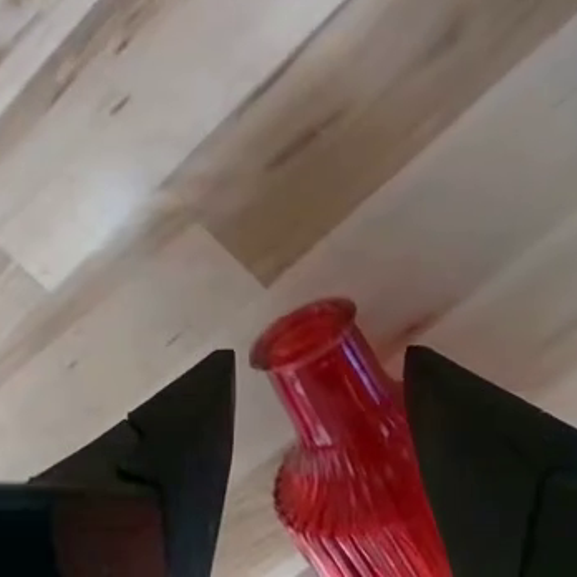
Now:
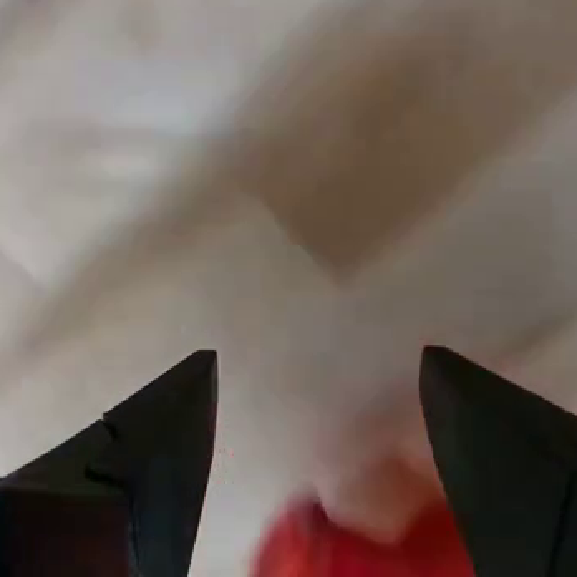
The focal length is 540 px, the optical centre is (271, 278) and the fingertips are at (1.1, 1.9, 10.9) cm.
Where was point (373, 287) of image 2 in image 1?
[294, 284]
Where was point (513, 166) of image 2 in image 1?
[405, 184]
